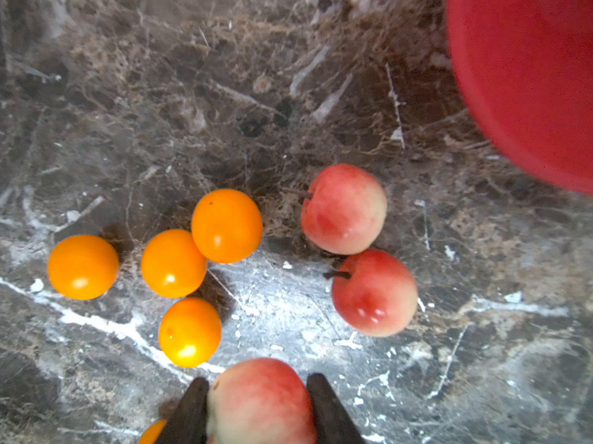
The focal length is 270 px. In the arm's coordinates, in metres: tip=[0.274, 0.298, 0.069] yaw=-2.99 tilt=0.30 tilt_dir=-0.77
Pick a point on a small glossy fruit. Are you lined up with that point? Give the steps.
Small glossy fruit: at (83, 263)
Going straight down, the gripper lands at: (260, 390)
Offset right in the picture ≈ -0.098 m
Offset up in the picture ≈ 0.027 m
Picture right, in the arm's axes = (cos(yaw), sin(yaw)) = (cos(-2.99), sin(-2.99)) = (-0.989, -0.151)
Picture up, in the arm's axes = (-sin(yaw), cos(yaw)) = (0.151, -0.989)
Move = offset right × picture right + offset up × picture up = -0.098 × (-0.989, -0.151) + 0.027 × (0.151, -0.989) = (0.101, -0.012) m
Target = tip + move = (0.274, 0.298) + (0.101, -0.012) = (0.375, 0.286) m
Distance to move = √(0.101² + (-0.012)²) = 0.102 m
Lined up (within 0.02 m)? 0.102 ≥ 0.02, so no
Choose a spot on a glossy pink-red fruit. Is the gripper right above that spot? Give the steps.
Glossy pink-red fruit: at (261, 430)
Going straight down, the gripper lands at: (260, 390)
Offset right in the picture ≈ 0.005 m
Offset up in the picture ≈ 0.007 m, after correcting for the viewing angle (in raw pixels, the point is below the landing spot)
Picture right, in the arm's axes = (cos(yaw), sin(yaw)) = (cos(-2.99), sin(-2.99)) = (-0.989, -0.151)
Picture up, in the arm's axes = (-sin(yaw), cos(yaw)) = (0.151, -0.989)
Move = offset right × picture right + offset up × picture up = 0.005 × (-0.989, -0.151) + 0.007 × (0.151, -0.989) = (-0.004, -0.008) m
Target = tip + move = (0.274, 0.298) + (-0.004, -0.008) = (0.270, 0.290) m
Distance to move = √((-0.004)² + (-0.008)²) = 0.009 m
Lined up (within 0.02 m)? 0.009 < 0.02, so yes
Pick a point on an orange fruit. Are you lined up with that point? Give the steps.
Orange fruit: at (226, 221)
Going straight down, the gripper lands at: (260, 390)
Offset right in the picture ≈ -0.021 m
Offset up in the picture ≈ 0.051 m
Picture right, in the arm's axes = (cos(yaw), sin(yaw)) = (cos(-2.99), sin(-2.99)) = (-0.989, -0.151)
Picture up, in the arm's axes = (-sin(yaw), cos(yaw)) = (0.151, -0.989)
Move = offset right × picture right + offset up × picture up = -0.021 × (-0.989, -0.151) + 0.051 × (0.151, -0.989) = (0.028, -0.047) m
Target = tip + move = (0.274, 0.298) + (0.028, -0.047) = (0.302, 0.251) m
Distance to move = √(0.028² + (-0.047)²) = 0.055 m
Lined up (within 0.02 m)? 0.055 ≥ 0.02, so no
